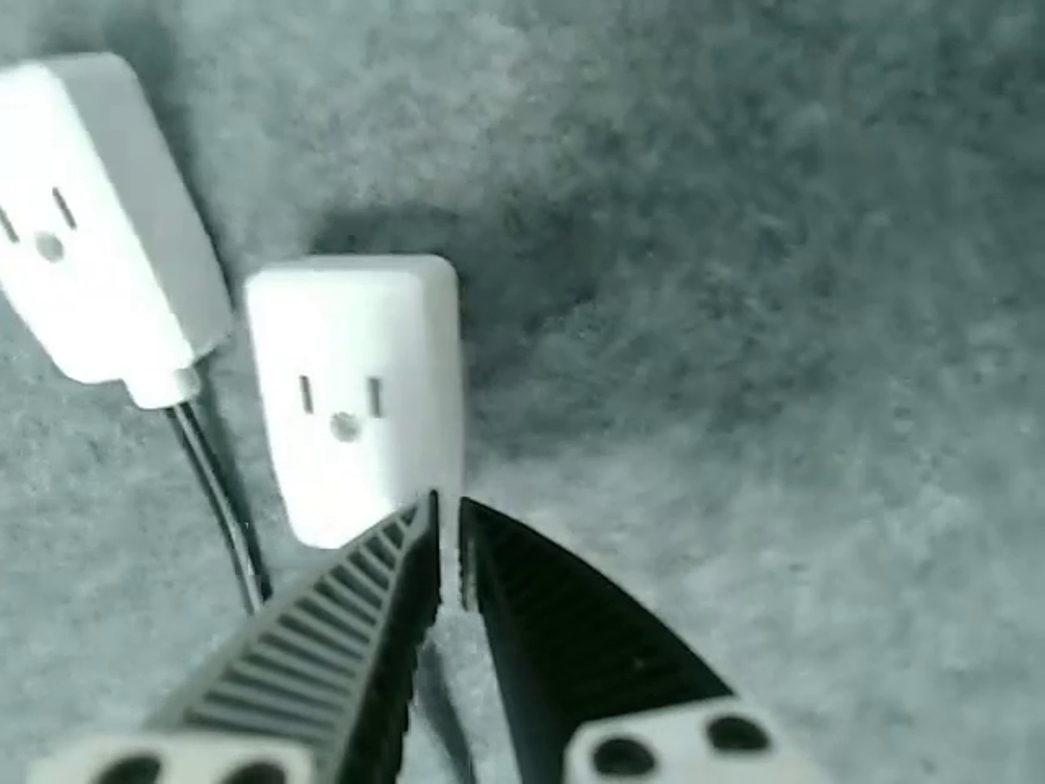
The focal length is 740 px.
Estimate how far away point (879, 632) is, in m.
0.165
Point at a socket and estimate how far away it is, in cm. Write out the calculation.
Location: (356, 392)
Edges: (263, 406), (463, 398)
Size in the image = sqrt((463 - 263)**2 + (406 - 398)**2) = 200 px
Real size ~ 3.9 cm
Distance from the camera = focal length * real size / size in the image = 740 * 3.9 / 200 = 14.4 cm
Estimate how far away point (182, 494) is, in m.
0.187
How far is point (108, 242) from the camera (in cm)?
14.2
